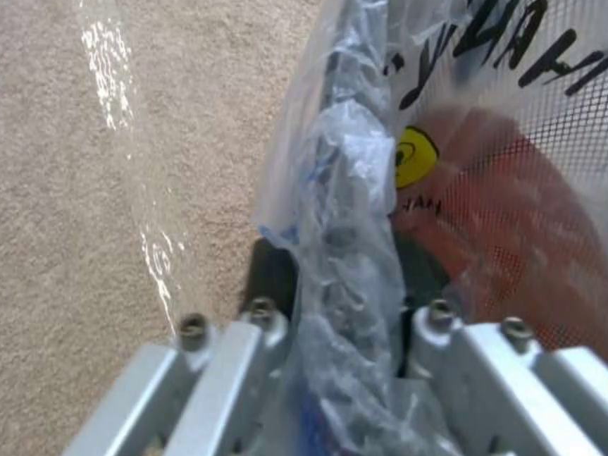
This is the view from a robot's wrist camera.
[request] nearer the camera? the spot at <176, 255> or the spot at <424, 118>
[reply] spot at <424, 118>
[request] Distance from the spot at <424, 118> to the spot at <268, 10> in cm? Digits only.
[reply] 27.9
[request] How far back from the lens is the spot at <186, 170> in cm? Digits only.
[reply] 34.9
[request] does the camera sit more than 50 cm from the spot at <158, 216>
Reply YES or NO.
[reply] NO
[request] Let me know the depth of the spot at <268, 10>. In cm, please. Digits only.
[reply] 42.4
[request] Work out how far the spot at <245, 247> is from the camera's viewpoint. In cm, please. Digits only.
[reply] 33.9
